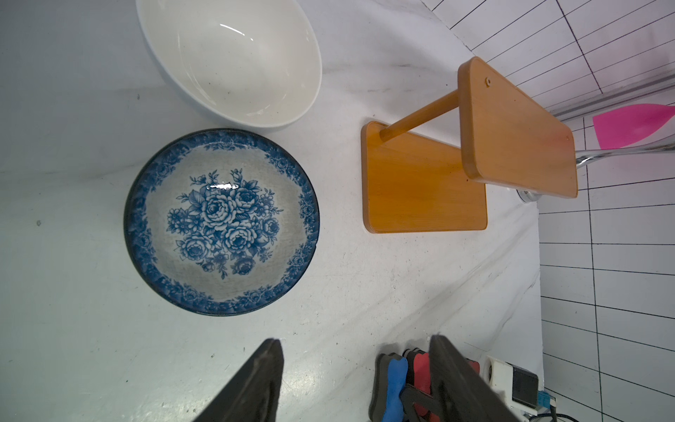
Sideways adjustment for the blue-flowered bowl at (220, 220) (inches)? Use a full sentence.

The lateral move that lines the hand up with the blue-flowered bowl at (220, 220) is 4.2 inches left.

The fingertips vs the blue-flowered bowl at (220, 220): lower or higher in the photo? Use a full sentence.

In the photo, the fingertips appear lower than the blue-flowered bowl at (220, 220).

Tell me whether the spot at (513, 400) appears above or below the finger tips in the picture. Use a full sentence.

The spot at (513, 400) appears below the finger tips in the picture.

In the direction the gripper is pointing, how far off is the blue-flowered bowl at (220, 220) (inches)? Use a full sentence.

The gripper's remaining advance to be level with the blue-flowered bowl at (220, 220) is 4.4 inches.

